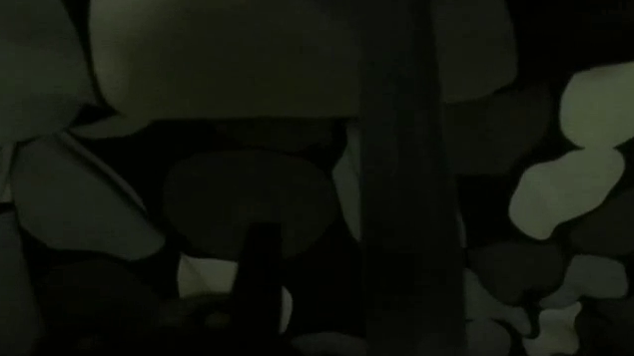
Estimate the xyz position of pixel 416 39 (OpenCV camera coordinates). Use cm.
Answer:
(1.9, -2.6, 13.7)

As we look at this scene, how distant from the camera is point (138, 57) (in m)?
0.177

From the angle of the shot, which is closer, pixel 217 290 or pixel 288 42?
pixel 288 42

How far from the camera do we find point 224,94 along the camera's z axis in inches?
7.46

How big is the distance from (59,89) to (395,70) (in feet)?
0.313

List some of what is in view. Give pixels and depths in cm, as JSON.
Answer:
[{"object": "lint roller", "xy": [403, 107], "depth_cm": 13.4}]

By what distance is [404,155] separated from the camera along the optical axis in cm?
13.2

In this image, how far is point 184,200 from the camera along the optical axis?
1.132 ft

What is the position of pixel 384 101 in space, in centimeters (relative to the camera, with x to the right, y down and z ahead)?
(1.3, -1.4, 13.6)

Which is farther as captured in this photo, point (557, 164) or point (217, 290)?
point (217, 290)

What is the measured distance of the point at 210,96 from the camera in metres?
0.189

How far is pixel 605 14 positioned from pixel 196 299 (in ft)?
0.919

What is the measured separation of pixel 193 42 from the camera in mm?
177

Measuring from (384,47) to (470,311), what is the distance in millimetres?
282

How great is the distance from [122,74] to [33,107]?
0.112ft

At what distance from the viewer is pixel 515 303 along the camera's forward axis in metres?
0.375

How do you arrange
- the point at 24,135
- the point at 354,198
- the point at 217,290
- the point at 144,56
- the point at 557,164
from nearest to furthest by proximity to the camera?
the point at 144,56 < the point at 24,135 < the point at 557,164 < the point at 354,198 < the point at 217,290

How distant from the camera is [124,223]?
0.357 metres
